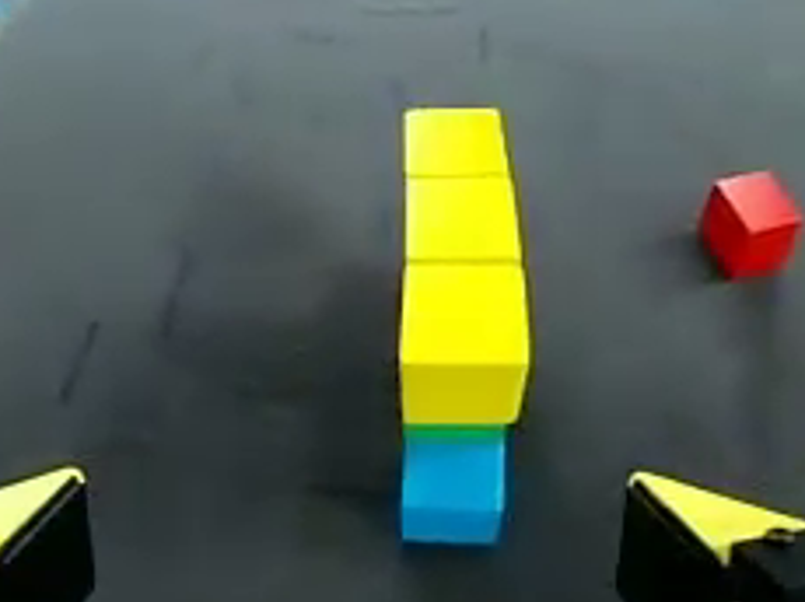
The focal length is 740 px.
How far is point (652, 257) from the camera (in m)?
0.296
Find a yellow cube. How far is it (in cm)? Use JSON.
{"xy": [463, 348], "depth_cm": 17.1}
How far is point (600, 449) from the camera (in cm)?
23.9
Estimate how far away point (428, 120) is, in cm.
23.3
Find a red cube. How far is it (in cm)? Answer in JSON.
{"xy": [750, 225], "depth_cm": 26.3}
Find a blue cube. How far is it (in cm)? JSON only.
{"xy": [453, 463], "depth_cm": 20.9}
